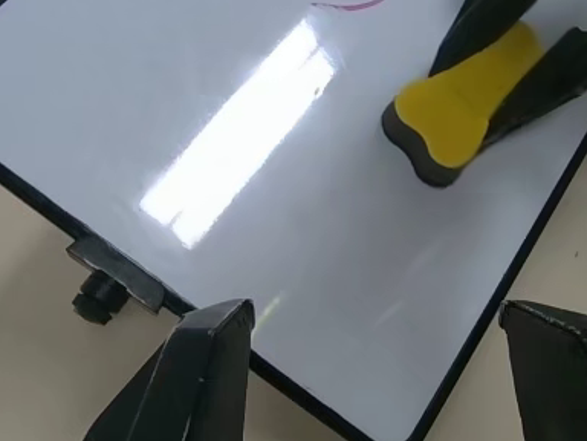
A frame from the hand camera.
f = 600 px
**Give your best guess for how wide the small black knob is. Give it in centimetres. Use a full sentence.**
The true width of the small black knob is 1.2 cm.

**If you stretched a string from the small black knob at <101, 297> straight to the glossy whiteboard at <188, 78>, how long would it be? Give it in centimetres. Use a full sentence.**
The glossy whiteboard at <188, 78> lies at a distance from the small black knob at <101, 297> of about 7.5 cm.

